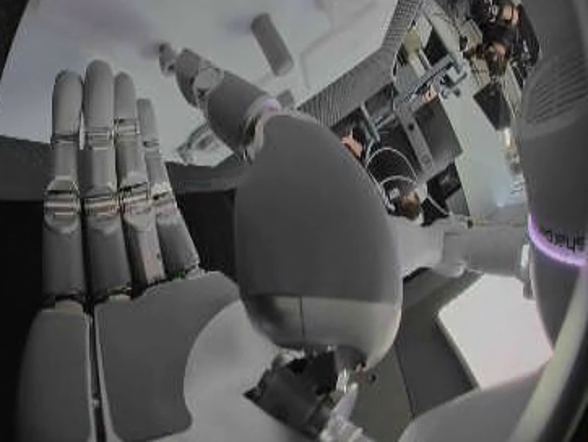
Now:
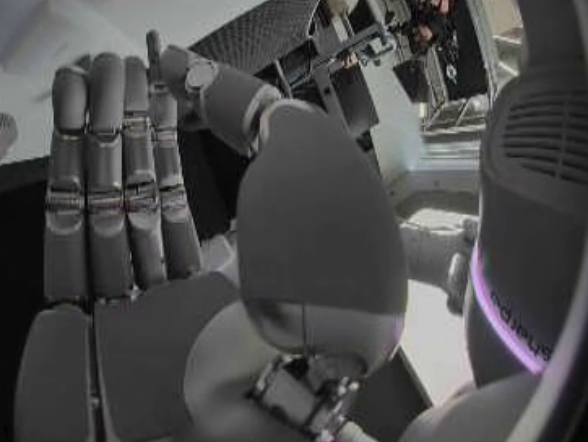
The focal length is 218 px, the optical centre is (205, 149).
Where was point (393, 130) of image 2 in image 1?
[480, 163]
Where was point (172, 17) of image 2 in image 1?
[326, 60]
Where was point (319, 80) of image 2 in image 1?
[402, 117]
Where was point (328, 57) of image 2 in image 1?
[409, 94]
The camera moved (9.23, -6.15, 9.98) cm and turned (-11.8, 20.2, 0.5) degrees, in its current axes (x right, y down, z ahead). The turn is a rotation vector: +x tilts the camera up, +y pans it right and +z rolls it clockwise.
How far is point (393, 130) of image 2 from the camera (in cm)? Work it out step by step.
Match in image 1: (480, 163)
Lens distortion: too large to triangulate
Estimated depth ~ 247.2 cm
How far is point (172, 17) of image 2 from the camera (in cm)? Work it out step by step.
Match in image 1: (326, 60)
Lens distortion: too large to triangulate
Estimated depth ~ 16.8 cm
